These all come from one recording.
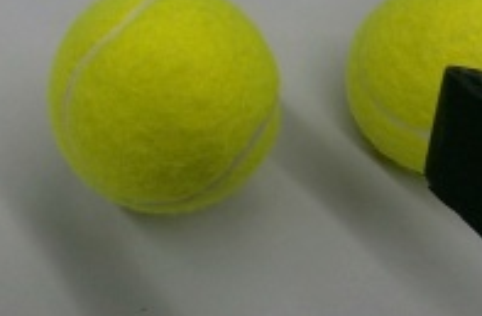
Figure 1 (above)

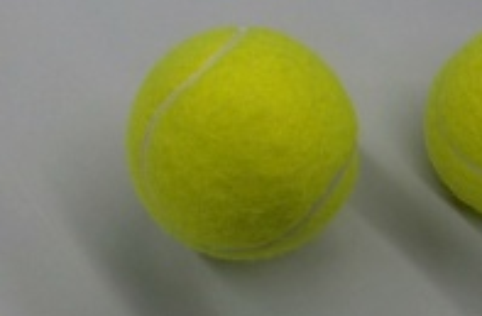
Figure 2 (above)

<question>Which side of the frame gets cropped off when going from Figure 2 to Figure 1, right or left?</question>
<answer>left</answer>
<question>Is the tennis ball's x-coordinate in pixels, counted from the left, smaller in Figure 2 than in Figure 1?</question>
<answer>no</answer>
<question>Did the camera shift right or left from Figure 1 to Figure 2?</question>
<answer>left</answer>
